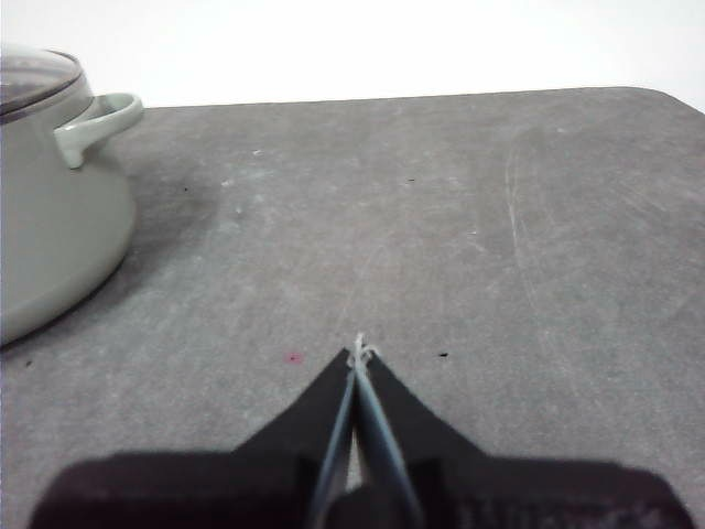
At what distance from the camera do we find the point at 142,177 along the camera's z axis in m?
0.515

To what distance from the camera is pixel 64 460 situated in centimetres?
24.1

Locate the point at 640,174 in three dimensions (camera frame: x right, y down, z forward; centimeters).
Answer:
(26.6, -8.4, 47.5)

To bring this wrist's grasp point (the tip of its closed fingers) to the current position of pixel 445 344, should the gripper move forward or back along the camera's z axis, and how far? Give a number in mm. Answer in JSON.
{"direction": "forward", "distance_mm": 174}

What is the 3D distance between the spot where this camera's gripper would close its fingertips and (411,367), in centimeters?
16.5

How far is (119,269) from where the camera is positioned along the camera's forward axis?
1.233 ft

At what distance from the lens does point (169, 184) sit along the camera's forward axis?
0.500 meters

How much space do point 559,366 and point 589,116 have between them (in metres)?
0.449

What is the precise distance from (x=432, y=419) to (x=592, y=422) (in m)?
0.193

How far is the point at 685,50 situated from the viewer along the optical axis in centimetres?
66.9

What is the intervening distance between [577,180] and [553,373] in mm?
260

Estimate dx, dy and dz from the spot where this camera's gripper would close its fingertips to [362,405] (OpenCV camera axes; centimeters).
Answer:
(-0.1, 0.1, -1.5)

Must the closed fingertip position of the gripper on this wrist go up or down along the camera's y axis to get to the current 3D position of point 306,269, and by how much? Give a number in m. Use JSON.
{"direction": "up", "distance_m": 0.025}

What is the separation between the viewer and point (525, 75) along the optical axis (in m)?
0.694

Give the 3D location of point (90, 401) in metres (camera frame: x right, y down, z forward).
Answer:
(-0.147, 0.076, 0.271)

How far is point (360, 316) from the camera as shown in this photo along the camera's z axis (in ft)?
1.053

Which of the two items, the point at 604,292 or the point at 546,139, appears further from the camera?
the point at 546,139

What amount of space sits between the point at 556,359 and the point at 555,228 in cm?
15.1

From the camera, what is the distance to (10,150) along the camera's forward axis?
0.262 m

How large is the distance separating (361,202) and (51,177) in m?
0.246

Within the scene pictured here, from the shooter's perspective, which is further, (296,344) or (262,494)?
(296,344)

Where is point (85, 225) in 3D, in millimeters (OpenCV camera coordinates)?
(-172, -23, 312)

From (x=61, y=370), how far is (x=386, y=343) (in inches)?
7.51

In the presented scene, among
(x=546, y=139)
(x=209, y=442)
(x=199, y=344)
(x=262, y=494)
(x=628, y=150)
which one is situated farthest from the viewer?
(x=546, y=139)

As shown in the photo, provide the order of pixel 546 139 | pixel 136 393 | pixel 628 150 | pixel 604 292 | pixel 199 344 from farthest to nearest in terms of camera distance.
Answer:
pixel 546 139, pixel 628 150, pixel 604 292, pixel 199 344, pixel 136 393

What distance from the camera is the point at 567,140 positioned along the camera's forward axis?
0.553m

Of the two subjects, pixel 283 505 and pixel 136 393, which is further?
pixel 136 393
